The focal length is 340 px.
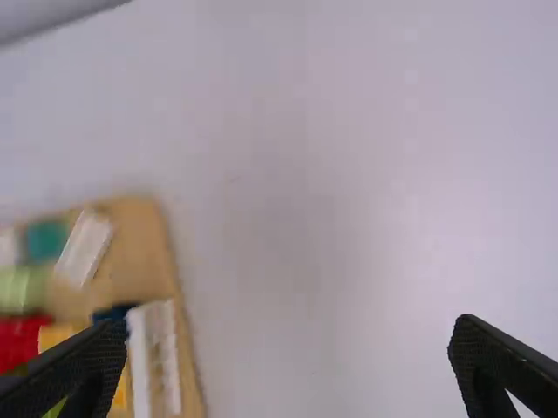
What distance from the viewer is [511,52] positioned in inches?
9.93

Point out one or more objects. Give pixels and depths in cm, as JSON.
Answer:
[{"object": "tray", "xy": [139, 243], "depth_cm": 29.6}]

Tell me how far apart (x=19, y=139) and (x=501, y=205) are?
16.82 inches

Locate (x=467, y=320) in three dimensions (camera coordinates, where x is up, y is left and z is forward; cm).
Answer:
(-2.8, -4.7, 8.7)

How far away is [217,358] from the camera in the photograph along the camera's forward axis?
11.28 inches

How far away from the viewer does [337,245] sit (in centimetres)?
27.1

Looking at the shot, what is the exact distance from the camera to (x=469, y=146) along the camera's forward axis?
256 millimetres

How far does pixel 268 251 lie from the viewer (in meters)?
0.281

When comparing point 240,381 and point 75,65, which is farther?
point 75,65

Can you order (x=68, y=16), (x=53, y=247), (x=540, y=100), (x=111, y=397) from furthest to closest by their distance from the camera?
(x=68, y=16)
(x=53, y=247)
(x=540, y=100)
(x=111, y=397)

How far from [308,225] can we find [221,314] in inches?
4.17

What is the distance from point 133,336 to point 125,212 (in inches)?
4.17

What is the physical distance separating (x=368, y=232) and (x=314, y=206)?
4.7 centimetres

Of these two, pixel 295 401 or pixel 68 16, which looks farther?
pixel 68 16

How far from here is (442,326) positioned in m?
0.257

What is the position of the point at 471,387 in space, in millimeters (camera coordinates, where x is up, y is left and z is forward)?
(-44, -46, 85)

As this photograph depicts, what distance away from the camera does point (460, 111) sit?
10.14 inches

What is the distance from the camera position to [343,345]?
0.269 meters
